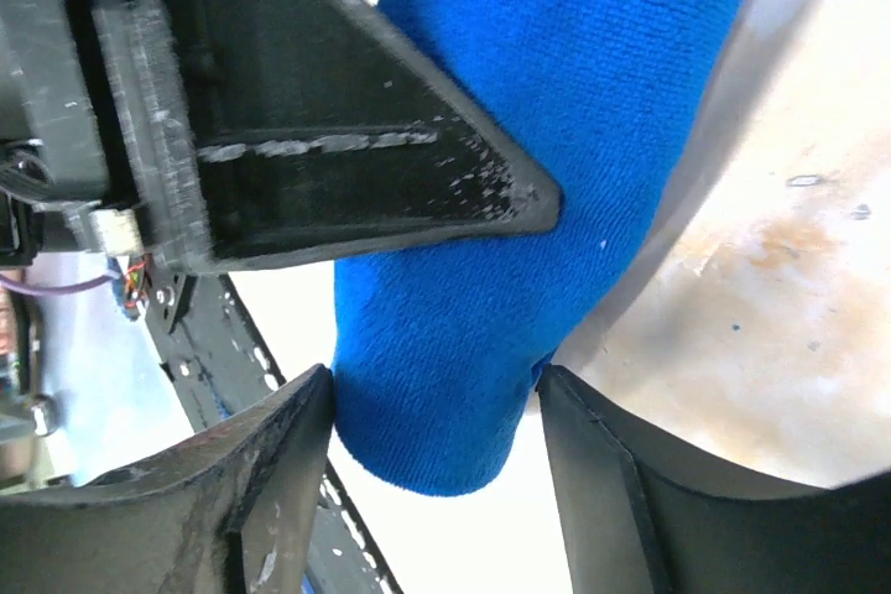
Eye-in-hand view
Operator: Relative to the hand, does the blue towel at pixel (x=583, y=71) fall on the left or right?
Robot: right
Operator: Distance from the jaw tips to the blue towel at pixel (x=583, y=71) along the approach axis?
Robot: about 31 mm
